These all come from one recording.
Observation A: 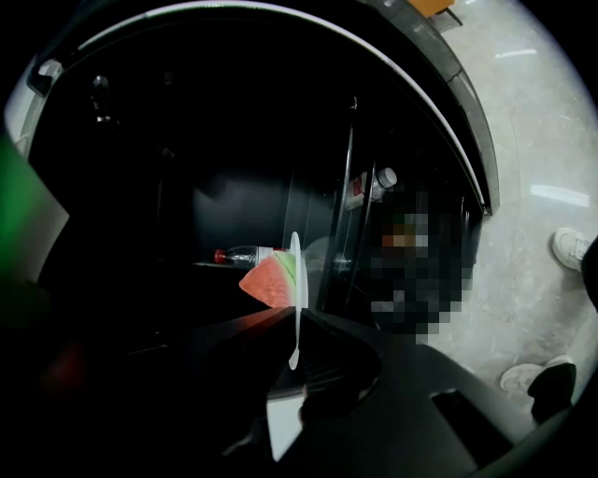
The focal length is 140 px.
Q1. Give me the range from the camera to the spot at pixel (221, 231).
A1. 331 mm

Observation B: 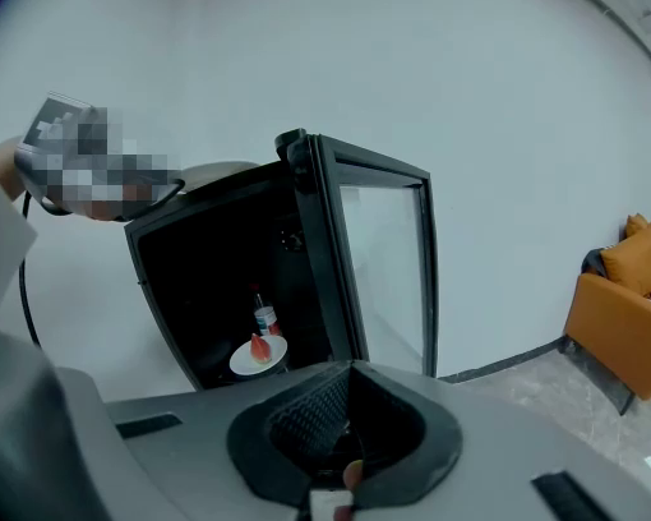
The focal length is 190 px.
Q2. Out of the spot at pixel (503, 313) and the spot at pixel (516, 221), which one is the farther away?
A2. The spot at pixel (503, 313)

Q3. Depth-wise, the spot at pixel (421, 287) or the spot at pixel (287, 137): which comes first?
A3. The spot at pixel (287, 137)

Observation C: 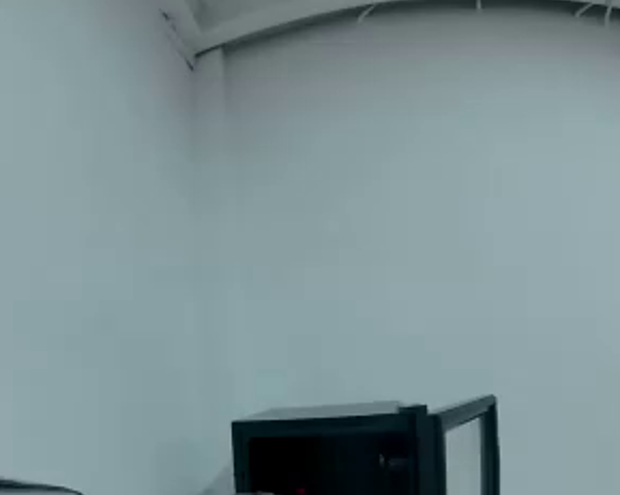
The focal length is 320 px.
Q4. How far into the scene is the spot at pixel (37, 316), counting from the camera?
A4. 493 mm

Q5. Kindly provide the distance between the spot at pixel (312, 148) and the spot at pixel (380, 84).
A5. 411 mm

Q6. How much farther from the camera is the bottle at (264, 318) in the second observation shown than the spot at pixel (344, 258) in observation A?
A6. 162 mm

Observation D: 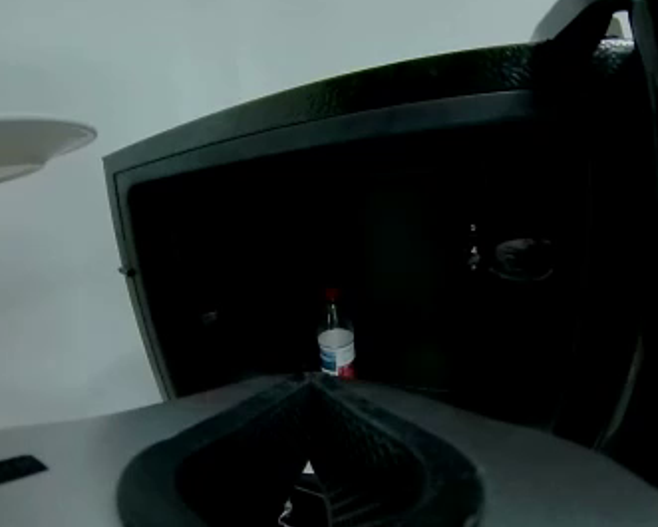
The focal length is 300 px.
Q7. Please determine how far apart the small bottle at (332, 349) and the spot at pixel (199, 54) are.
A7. 721 mm

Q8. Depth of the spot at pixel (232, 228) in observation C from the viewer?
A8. 1186 mm

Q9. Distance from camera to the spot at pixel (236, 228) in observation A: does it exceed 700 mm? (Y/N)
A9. N

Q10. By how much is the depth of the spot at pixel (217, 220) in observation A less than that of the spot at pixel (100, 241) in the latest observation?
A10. 141 mm

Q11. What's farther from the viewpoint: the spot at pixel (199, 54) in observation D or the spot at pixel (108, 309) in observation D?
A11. The spot at pixel (199, 54) in observation D

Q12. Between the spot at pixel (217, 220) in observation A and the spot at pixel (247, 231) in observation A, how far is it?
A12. 81 mm

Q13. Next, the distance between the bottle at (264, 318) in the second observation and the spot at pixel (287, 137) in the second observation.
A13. 514 mm

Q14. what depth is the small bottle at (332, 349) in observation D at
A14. 495 mm

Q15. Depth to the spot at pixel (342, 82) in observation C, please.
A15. 1371 mm

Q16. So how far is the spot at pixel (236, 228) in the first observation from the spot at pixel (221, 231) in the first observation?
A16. 39 mm

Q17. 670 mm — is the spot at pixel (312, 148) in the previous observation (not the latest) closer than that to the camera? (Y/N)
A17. N

